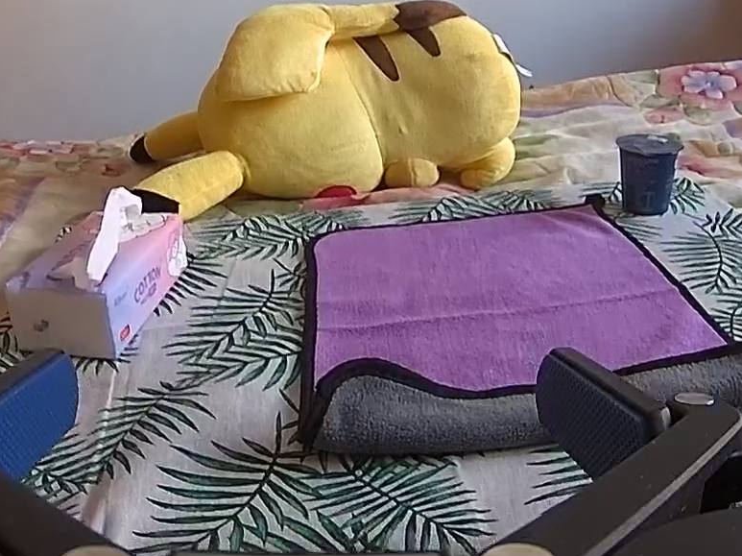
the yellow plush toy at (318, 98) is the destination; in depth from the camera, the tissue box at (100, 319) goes farther
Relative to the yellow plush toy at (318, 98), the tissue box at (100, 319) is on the left in the image.
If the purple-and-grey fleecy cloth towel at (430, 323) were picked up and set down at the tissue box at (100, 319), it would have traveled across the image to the left.
